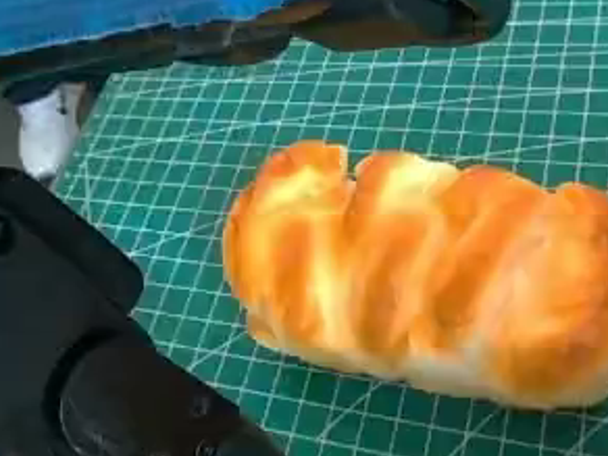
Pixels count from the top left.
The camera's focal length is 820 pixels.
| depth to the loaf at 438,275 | 0.198 meters |
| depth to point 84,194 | 0.309 meters |
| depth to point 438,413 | 0.226 meters |
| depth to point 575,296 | 0.186 meters |
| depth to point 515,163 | 0.257 meters |
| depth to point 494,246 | 0.195 meters |
